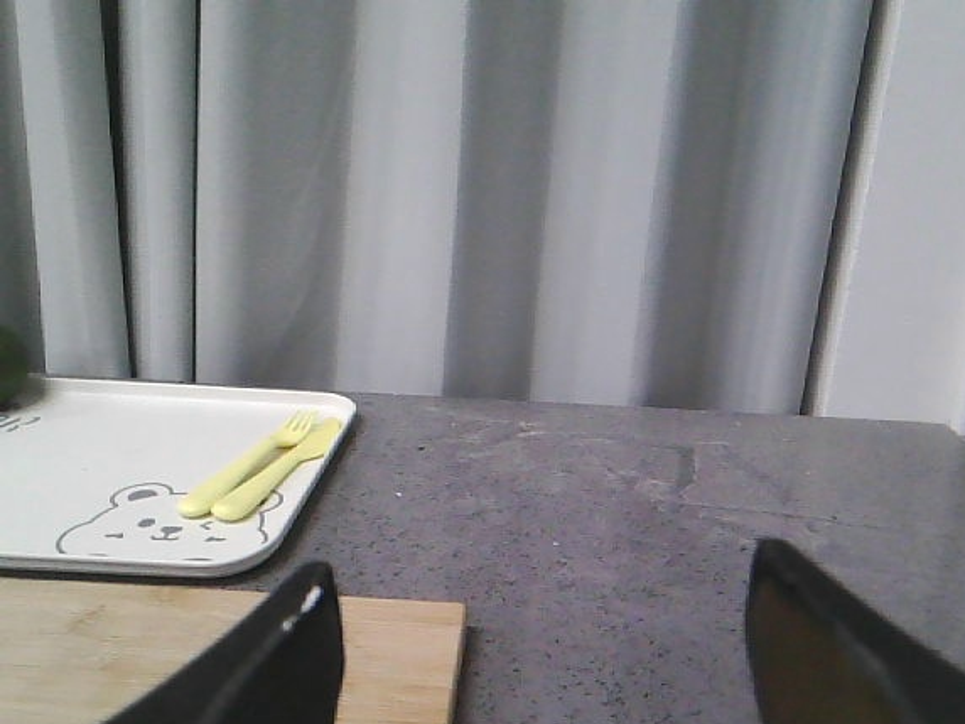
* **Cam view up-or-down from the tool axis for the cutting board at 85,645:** down
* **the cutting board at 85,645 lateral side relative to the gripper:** left
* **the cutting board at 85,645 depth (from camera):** 37 cm
